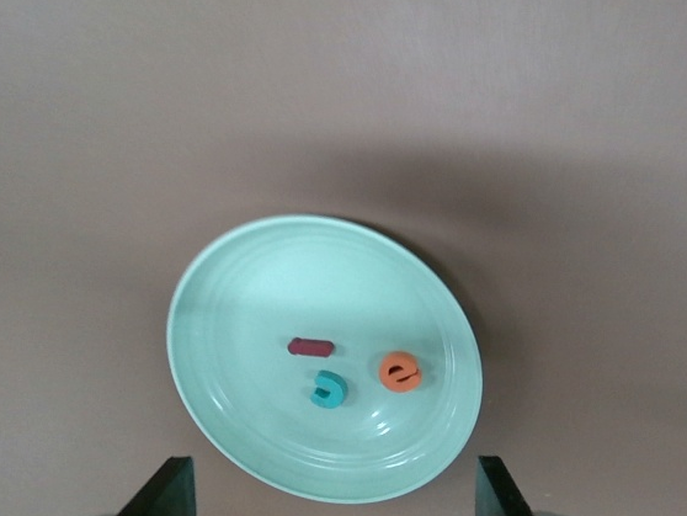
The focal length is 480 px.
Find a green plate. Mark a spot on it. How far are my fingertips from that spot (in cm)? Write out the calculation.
Where the fingertips would meet: at (337, 466), depth ≈ 16.4 cm
Green plate: at (240, 293), depth ≈ 30.0 cm
Forward = object depth − fingertip depth = 30.0 − 16.4 = 13.6 cm
Right of the fingertips ≈ -6.9 cm
Down from the fingertips ≈ -5.8 cm
Straight-line distance = √(forward² + right² + down²) = √(13.6² + (-6.9)² + (-5.8)²) = 16.3 cm
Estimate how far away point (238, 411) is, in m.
0.33
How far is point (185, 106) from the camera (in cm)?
27.2
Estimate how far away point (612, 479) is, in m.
0.30
